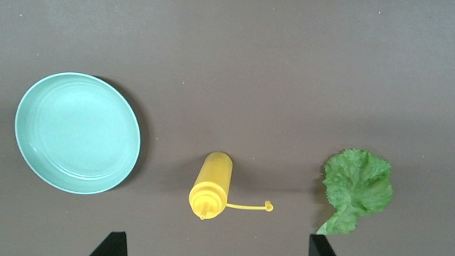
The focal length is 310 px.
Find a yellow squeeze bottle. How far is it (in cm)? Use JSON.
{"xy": [209, 191], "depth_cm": 37.2}
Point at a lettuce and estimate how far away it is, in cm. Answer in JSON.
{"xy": [357, 176], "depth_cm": 51.3}
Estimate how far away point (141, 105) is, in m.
0.50
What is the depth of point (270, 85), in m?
0.49
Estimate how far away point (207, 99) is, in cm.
49.5
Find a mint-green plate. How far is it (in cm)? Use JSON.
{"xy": [77, 128], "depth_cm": 50.2}
